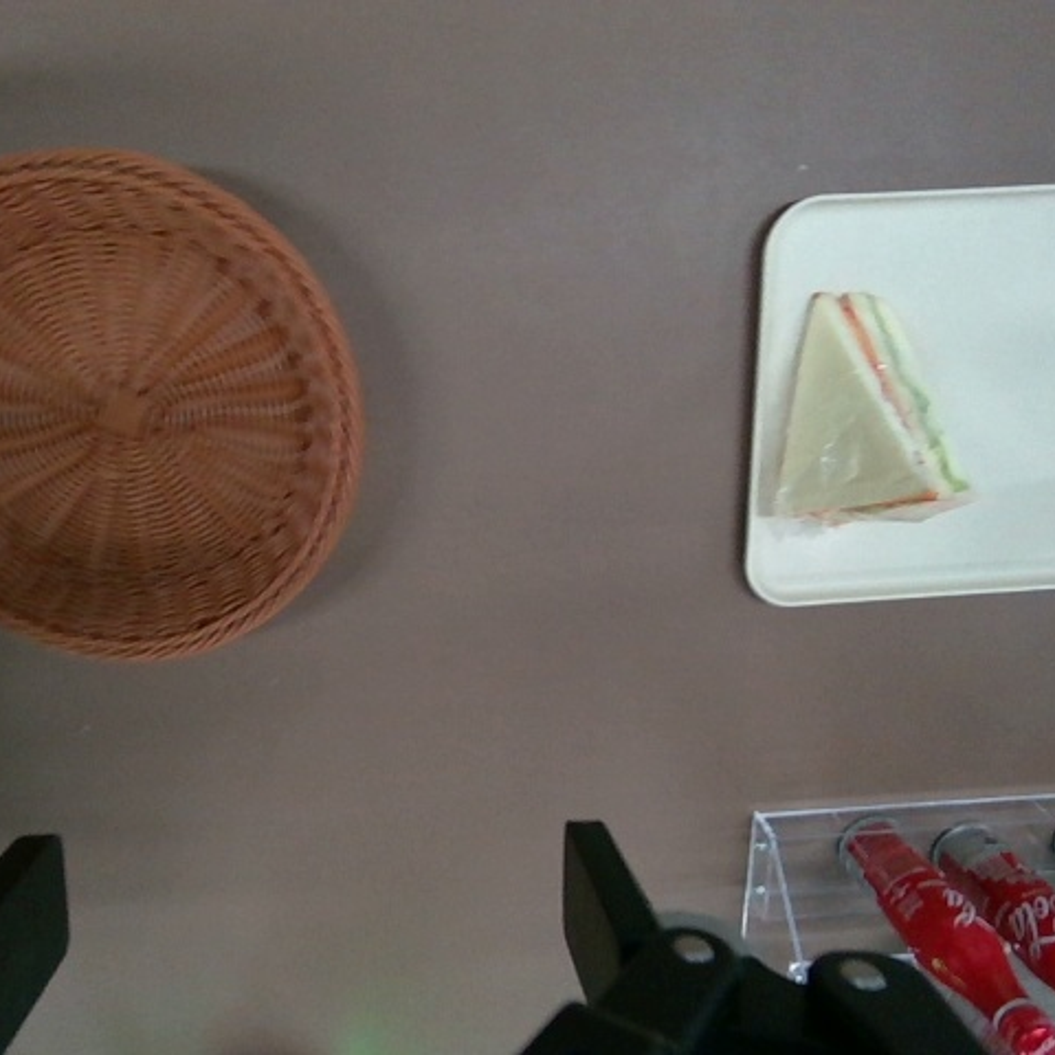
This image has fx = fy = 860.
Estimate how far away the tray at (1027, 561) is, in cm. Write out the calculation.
True size ≈ 27.0 cm
Edges: (940, 192), (940, 596)
Size in the image = 596 - 192 = 404 px
Depth = focal length · true size / size in the image = 860 · 27.0 / 404 = 57.5 cm
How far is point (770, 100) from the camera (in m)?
0.502
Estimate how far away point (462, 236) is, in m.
0.517
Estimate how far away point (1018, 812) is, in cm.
66.1
